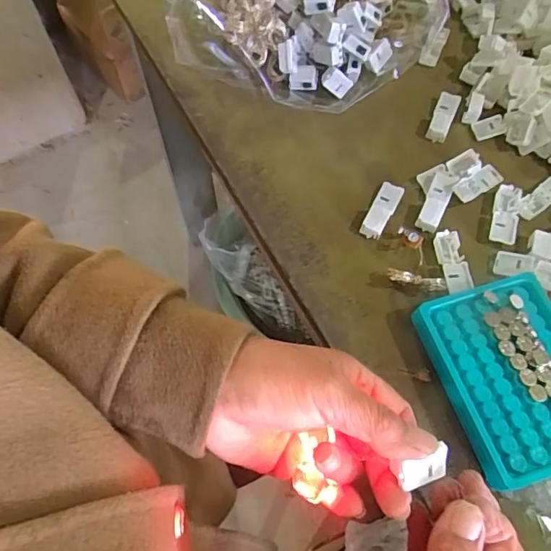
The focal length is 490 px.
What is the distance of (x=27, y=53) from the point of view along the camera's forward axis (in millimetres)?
1069

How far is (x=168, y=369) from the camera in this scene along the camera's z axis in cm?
23.6

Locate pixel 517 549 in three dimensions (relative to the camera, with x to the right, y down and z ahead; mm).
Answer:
(113, 128, 229)

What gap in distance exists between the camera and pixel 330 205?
0.414m

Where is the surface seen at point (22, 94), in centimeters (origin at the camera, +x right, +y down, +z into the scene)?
(-58.8, -42.0, 113.2)

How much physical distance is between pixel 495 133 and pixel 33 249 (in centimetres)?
39.4

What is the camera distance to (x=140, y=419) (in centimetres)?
25.0

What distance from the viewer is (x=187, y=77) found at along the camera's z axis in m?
0.477

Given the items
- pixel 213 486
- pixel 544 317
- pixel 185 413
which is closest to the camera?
pixel 185 413

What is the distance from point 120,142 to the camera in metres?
1.321

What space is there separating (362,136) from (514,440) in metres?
0.277

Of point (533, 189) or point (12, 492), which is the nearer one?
point (12, 492)

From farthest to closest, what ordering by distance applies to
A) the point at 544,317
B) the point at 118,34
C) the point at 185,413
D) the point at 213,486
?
the point at 118,34 → the point at 213,486 → the point at 544,317 → the point at 185,413

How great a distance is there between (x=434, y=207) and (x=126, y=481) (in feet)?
1.007

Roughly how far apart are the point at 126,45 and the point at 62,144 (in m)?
0.314

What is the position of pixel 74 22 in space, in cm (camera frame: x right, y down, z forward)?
(-52.4, -66.2, 127.5)

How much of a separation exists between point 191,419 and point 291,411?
0.049 m

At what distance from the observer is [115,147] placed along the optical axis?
1321mm

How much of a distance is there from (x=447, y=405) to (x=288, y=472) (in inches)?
5.46

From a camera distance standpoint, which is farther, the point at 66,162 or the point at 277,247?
the point at 66,162

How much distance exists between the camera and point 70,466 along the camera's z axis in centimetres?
20.2

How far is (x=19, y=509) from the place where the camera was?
191 mm

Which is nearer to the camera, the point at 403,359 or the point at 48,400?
the point at 48,400
